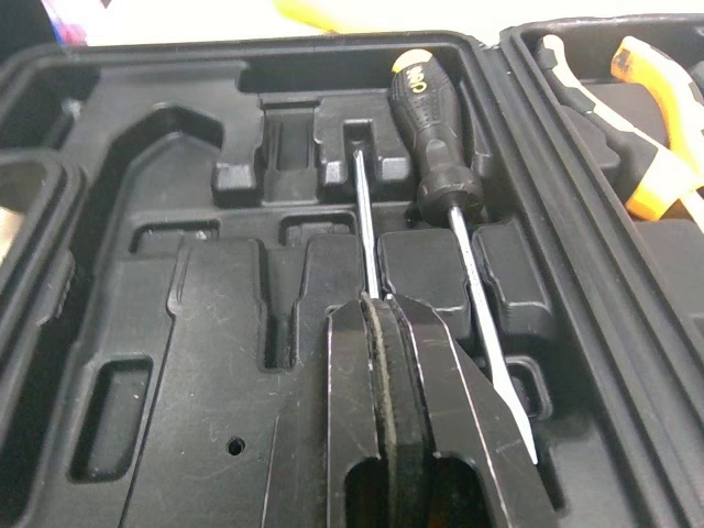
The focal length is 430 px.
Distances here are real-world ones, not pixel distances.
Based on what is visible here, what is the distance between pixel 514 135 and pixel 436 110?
29 mm

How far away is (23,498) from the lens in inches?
3.68

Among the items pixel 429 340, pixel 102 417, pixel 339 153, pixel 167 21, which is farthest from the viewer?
pixel 167 21

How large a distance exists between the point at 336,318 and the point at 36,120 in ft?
0.515

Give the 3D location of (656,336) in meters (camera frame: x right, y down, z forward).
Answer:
(0.069, 0.016, 0.097)

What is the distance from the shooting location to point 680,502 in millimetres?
78

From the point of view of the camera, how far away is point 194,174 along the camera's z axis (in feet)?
0.523

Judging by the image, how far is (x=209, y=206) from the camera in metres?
0.150

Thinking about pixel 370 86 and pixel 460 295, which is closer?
pixel 460 295

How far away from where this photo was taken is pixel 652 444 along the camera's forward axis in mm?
84

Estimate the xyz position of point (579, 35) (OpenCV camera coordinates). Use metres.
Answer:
(0.096, -0.097, 0.180)

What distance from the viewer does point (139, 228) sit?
0.144 meters

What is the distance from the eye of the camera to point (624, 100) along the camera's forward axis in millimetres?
158

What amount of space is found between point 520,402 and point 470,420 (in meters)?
0.052

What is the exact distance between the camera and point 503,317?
11.1 cm

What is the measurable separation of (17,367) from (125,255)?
4.5 cm

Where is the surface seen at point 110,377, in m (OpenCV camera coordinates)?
(-0.065, 0.030, 0.115)

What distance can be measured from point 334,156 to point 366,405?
0.342 ft

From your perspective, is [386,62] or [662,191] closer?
[662,191]

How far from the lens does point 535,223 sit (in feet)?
0.397

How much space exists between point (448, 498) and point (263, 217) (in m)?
0.109

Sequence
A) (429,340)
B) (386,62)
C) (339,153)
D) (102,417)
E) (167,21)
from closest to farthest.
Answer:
(429,340), (102,417), (339,153), (386,62), (167,21)

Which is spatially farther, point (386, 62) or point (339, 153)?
point (386, 62)
